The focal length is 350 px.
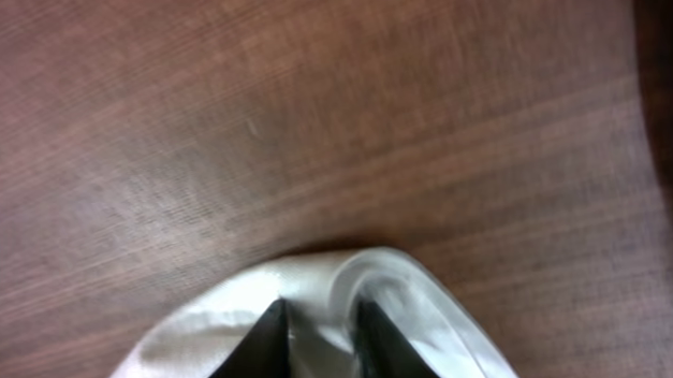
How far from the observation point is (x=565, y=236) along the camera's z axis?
9.2cm

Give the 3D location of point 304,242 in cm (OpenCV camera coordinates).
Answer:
(-1.0, 1.6, 10.4)

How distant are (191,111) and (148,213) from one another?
1.43 inches

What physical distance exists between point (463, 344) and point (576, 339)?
1.19 inches

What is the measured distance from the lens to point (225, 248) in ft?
0.356

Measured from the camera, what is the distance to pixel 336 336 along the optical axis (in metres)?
0.100

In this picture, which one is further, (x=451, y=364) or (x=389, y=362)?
(x=451, y=364)

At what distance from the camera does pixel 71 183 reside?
0.374ft

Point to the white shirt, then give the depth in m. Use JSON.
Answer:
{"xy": [421, 303], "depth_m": 0.099}

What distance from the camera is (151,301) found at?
0.115 meters

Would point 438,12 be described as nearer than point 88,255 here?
Yes

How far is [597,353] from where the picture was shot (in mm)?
95

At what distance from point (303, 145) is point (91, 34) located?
7.5cm

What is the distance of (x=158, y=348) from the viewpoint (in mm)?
116

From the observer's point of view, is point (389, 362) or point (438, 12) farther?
point (438, 12)

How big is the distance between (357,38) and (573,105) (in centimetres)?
5.8

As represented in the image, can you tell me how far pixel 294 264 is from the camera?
10.2 centimetres

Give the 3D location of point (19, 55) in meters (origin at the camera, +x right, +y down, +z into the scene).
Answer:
(-0.103, -0.043, 0.110)
